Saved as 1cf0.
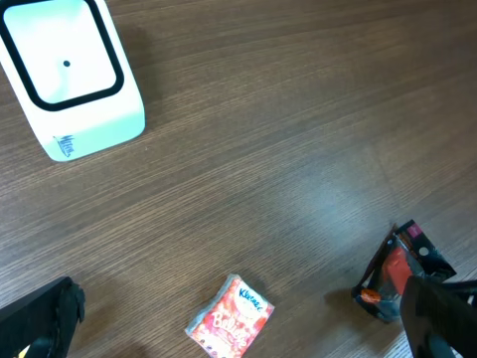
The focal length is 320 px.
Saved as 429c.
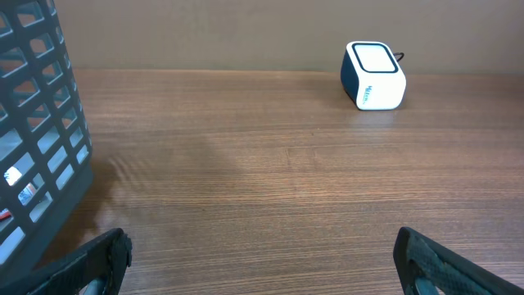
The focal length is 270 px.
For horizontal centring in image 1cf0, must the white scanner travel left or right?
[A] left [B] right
B
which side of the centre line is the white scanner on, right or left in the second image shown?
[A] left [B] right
B
